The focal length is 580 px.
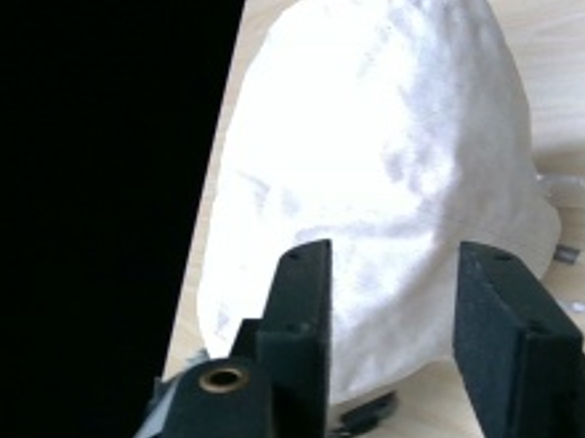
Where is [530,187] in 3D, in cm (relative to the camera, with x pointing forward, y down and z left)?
(28.9, -1.7, -12.2)

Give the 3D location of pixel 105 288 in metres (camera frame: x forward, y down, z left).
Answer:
(0.906, 0.107, 0.283)

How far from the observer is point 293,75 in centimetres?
29.7

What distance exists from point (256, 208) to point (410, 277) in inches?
3.44

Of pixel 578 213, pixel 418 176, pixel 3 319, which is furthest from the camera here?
pixel 3 319

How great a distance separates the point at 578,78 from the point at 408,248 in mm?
192

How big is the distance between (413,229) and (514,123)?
3.02 inches

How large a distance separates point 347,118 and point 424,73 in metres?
0.041

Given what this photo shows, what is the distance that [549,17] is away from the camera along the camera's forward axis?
0.384 metres

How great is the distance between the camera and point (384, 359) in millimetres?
274

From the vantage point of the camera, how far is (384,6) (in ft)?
0.891

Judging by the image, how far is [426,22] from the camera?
10.37 inches

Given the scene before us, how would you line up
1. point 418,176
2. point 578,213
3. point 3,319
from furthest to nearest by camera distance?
1. point 3,319
2. point 578,213
3. point 418,176

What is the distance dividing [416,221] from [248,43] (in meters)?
0.452

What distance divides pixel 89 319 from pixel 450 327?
28.97 inches

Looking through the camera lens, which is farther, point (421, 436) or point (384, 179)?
point (421, 436)

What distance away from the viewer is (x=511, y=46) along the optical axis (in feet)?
1.316

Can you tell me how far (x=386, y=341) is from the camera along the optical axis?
0.271 m

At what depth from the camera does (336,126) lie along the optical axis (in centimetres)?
27.7

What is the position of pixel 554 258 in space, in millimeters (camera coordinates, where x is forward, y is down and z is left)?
(344, 24, -162)

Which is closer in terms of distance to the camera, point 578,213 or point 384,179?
point 384,179

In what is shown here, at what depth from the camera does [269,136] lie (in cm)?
30.1
